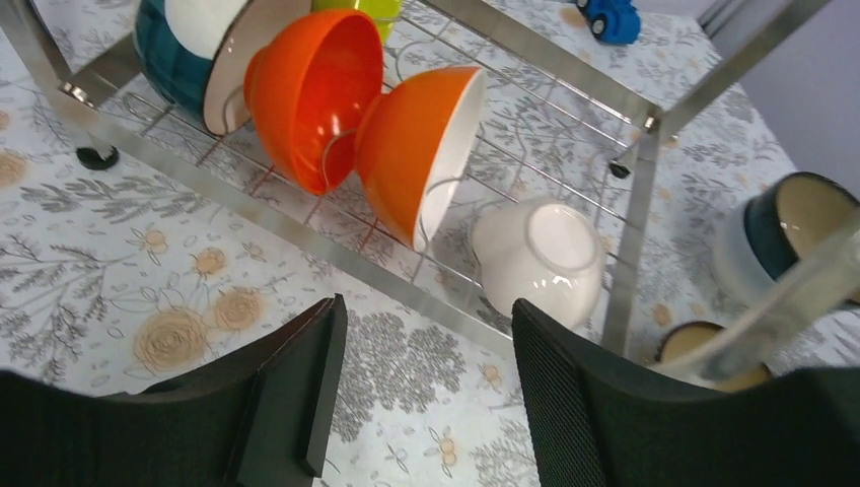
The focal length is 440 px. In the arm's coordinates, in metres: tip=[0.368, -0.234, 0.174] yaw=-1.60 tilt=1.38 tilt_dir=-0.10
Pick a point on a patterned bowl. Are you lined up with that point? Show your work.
Patterned bowl: at (198, 36)
Going straight down, the gripper lands at: (353, 388)
Gap right in the image ≈ -0.110 m
Gap up in the image ≈ 0.142 m
Image right, in the arm's axes = (cos(yaw), sin(yaw)) = (cos(-1.60), sin(-1.60)) = (-0.029, -1.000)
Image up, in the arm's axes = (-sin(yaw), cos(yaw)) = (1.000, -0.029)
Move = gap right × image right + gap up × image up = -0.110 × (-0.029, -1.000) + 0.142 × (1.000, -0.029) = (0.145, 0.106) m
Goal = tip + move = (0.368, -0.234) + (0.145, 0.106) = (0.513, -0.128) m
Length of the move = √(0.145² + 0.106²) = 0.180 m
Lined up (within 0.02 m)? 0.180 ≥ 0.02, so no
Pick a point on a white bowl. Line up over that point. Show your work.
White bowl: at (535, 238)
Going straight down, the gripper lands at: (353, 388)
Gap right in the image ≈ 0.093 m
Gap up in the image ≈ 0.079 m
Image right, in the arm's axes = (cos(yaw), sin(yaw)) = (cos(-1.60), sin(-1.60)) = (-0.029, -1.000)
Image up, in the arm's axes = (-sin(yaw), cos(yaw)) = (1.000, -0.029)
Move = gap right × image right + gap up × image up = 0.093 × (-0.029, -1.000) + 0.079 × (1.000, -0.029) = (0.076, -0.095) m
Goal = tip + move = (0.368, -0.234) + (0.076, -0.095) = (0.444, -0.329) m
Length of the move = √(0.076² + (-0.095)²) = 0.122 m
Lined up before the move (within 0.02 m)? 0.122 ≥ 0.02, so no
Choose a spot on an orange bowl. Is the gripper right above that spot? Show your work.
Orange bowl: at (419, 124)
Going straight down, the gripper lands at: (353, 388)
Gap right in the image ≈ 0.003 m
Gap up in the image ≈ 0.105 m
Image right, in the arm's axes = (cos(yaw), sin(yaw)) = (cos(-1.60), sin(-1.60)) = (-0.029, -1.000)
Image up, in the arm's axes = (-sin(yaw), cos(yaw)) = (1.000, -0.029)
Move = gap right × image right + gap up × image up = 0.003 × (-0.029, -1.000) + 0.105 × (1.000, -0.029) = (0.105, -0.006) m
Goal = tip + move = (0.368, -0.234) + (0.105, -0.006) = (0.473, -0.240) m
Length of the move = √(0.105² + (-0.006)²) = 0.105 m
Lined up (within 0.02 m)? 0.105 ≥ 0.02, so no
